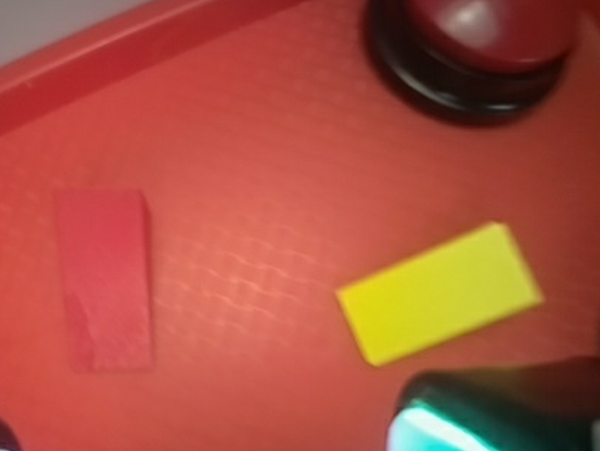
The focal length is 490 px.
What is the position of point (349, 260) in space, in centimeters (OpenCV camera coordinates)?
(1.9, 1.4, 19.4)

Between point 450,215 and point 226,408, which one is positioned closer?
point 226,408

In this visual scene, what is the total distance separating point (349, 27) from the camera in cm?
22.3

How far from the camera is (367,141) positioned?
0.210 metres

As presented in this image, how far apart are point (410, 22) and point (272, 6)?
0.059 m

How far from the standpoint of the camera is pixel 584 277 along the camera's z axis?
210mm

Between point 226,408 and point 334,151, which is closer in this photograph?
point 226,408

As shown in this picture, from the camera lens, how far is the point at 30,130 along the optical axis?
0.610 feet

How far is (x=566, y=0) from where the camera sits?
20.5 centimetres

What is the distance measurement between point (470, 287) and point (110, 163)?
5.62 inches

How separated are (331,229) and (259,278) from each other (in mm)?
35

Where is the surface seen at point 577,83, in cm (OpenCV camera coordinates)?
(12.5, -6.4, 23.6)

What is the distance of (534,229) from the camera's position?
21.2 centimetres

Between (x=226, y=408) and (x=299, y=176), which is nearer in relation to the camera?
(x=226, y=408)

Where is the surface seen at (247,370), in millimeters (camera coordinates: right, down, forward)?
(-19, 53, 176)

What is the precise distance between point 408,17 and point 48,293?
174 millimetres

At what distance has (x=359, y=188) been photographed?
0.667ft

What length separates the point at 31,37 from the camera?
0.590 ft

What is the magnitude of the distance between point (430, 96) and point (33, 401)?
194mm

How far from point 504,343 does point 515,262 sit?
0.126ft

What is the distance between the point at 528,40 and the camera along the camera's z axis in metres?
0.199
